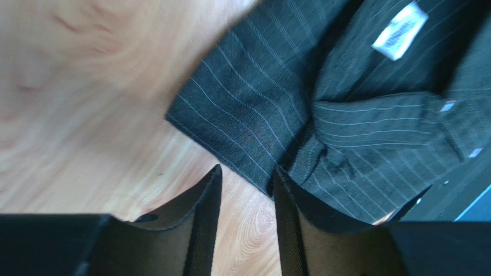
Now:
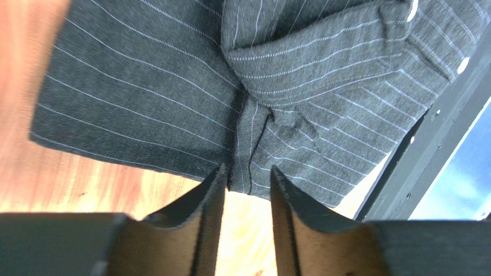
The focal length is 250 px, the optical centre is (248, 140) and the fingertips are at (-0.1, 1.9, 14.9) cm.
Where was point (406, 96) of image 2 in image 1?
[424, 164]
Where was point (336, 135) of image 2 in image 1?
[362, 180]
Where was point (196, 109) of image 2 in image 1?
[274, 130]
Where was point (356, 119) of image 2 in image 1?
[381, 171]
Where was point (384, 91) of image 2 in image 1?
[408, 156]
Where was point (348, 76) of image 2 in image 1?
[387, 138]
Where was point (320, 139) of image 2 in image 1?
[350, 180]
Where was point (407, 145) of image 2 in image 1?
[413, 205]
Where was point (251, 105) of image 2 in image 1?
[313, 139]
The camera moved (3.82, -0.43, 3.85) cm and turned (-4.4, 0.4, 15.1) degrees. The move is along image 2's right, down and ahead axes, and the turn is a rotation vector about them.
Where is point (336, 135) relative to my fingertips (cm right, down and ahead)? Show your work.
Same point in image 1: (362, 180)
Lens distortion: small
Without the rotation = (362, 180) rotated by (4.4, -0.4, -15.1) degrees = (363, 130)
Parallax in x = 363 - 336 = 27 px
Pixels from centre = 363 - 248 = 115 px
Depth = (focal length * move right - pixels from centre * move ahead) / parallax = (250 * 3.82 - 115 * 3.85) / 27 = (955 - 442.75) / 27 = 512.25 / 27 = 19.0 cm
Right of the camera = (x - centre x) * depth / focal length = (336 - 248) * 19.0 / 250 = 6.7 cm
Down from the camera = (y - centre y) * depth / focal length = (135 - 140) * 19.0 / 250 = -0.4 cm
Offset = (right, down, depth) - fingertips = (6.7, -0.4, 19.0) - (-0.1, 1.9, 14.9) = (6.8, -2.3, 4.1) cm
Between the fingers? no
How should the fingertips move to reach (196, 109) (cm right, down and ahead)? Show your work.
Same point in image 1: (274, 130)
Lens distortion: small
Without the rotation = (274, 130) rotated by (4.4, -0.4, -15.1) degrees = (266, 105)
Parallax in x = 266 - 196 = 70 px
Pixels from centre = 266 - 248 = 18 px
Depth = (focal length * move right - pixels from centre * move ahead) / parallax = (250 * 3.82 - 18 * 3.85) / 70 = (955 - 69.3) / 70 = 885.7 / 70 = 12.7 cm
Right of the camera = (x - centre x) * depth / focal length = (196 - 248) * 12.7 / 250 = -2.6 cm
Down from the camera = (y - centre y) * depth / focal length = (109 - 140) * 12.7 / 250 = -1.6 cm
Offset = (right, down, depth) - fingertips = (-2.6, -1.6, 12.7) - (-0.1, 1.9, 14.9) = (-2.5, -3.5, -2.2) cm
Between the fingers? no
